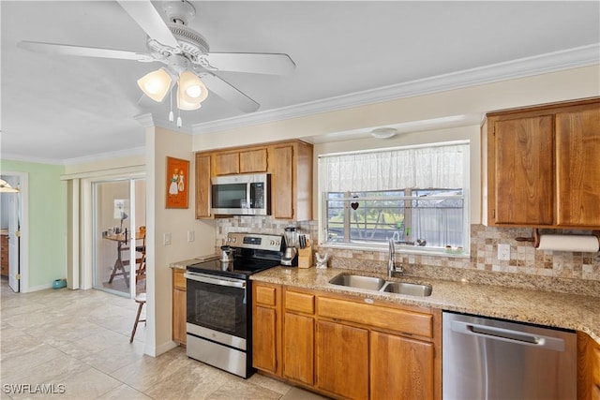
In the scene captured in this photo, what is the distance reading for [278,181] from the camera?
280 centimetres

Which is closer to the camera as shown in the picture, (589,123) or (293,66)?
(293,66)

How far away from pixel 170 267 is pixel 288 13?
8.57ft

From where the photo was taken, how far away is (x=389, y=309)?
1971 millimetres

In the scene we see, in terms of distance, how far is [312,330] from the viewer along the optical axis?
2.25 metres

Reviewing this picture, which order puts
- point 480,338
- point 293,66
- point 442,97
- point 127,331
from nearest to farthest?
point 293,66 → point 480,338 → point 442,97 → point 127,331

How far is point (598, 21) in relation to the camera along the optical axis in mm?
1426

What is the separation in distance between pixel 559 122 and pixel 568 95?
16 centimetres

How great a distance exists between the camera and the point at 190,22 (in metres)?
1.40

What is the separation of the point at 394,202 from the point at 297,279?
3.80 ft

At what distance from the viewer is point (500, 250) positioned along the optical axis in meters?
2.20

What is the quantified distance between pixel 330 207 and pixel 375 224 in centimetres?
49

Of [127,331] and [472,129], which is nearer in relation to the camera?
[472,129]

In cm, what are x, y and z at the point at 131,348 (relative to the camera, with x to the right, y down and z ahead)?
(-176, 156, 304)

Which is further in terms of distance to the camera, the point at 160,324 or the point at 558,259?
the point at 160,324

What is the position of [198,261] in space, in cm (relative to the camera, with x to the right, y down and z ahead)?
(-107, 65, 307)

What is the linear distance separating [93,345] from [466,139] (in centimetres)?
421

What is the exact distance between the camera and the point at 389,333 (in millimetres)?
1973

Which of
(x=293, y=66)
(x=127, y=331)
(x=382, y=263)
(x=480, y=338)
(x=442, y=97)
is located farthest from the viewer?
(x=127, y=331)

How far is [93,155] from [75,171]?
70 cm

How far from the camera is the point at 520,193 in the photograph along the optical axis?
188 cm

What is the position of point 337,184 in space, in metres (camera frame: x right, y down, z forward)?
(0.38, -0.16, 2.92)

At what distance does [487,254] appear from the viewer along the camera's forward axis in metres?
2.24
